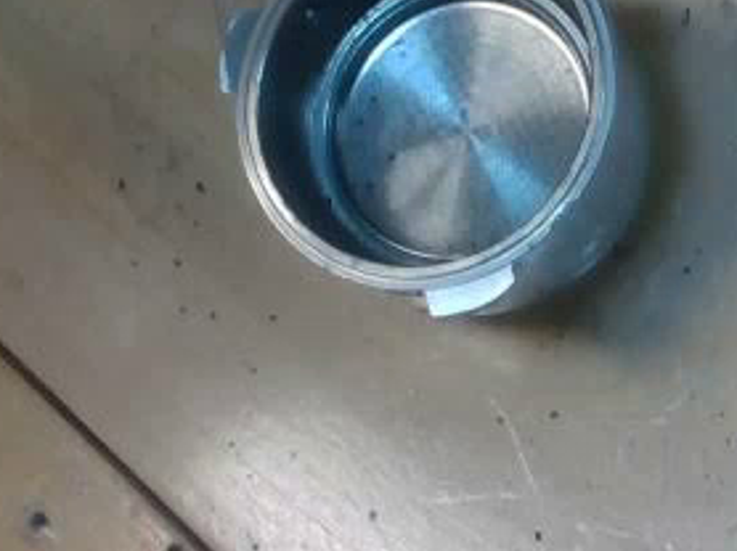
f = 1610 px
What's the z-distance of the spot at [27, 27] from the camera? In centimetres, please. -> 32.9cm
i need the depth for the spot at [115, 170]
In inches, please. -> 12.2in
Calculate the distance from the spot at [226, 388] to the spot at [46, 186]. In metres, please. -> 0.058m
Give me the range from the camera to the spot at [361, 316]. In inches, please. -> 11.0in
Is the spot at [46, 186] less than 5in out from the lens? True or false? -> False
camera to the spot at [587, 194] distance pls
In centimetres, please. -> 23.1cm
